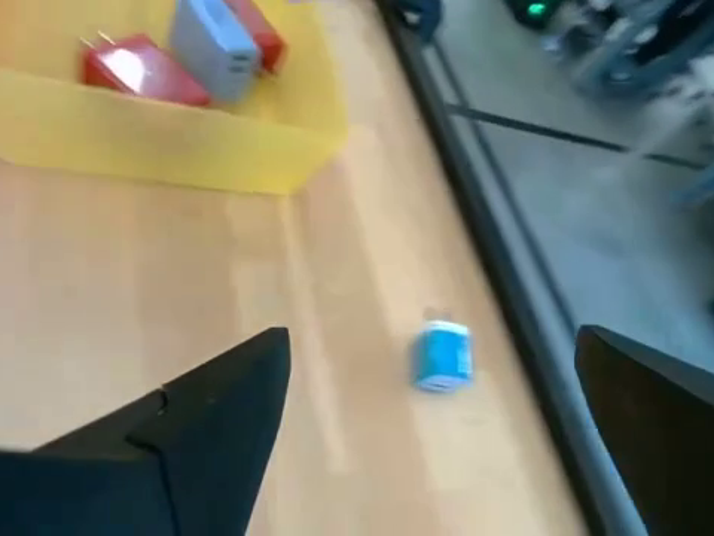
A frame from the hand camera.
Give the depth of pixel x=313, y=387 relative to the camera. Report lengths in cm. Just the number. 27
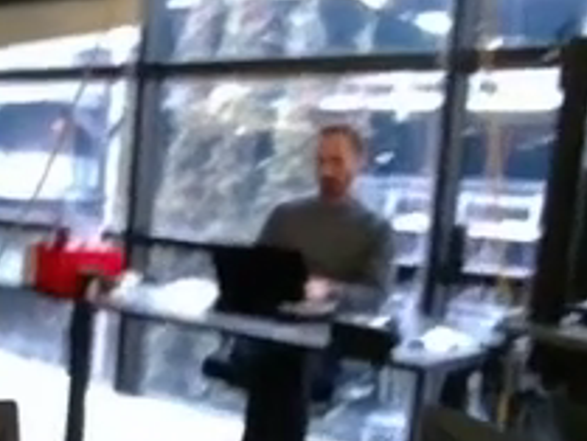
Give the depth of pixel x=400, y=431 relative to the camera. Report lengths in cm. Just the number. 359
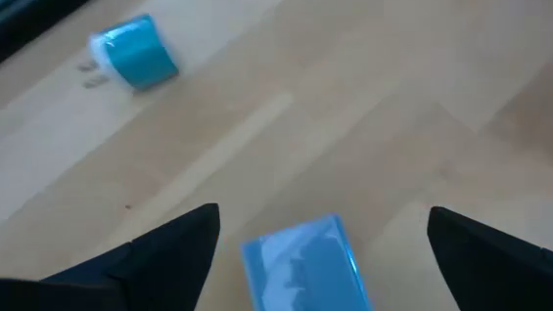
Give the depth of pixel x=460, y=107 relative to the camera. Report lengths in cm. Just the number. 17
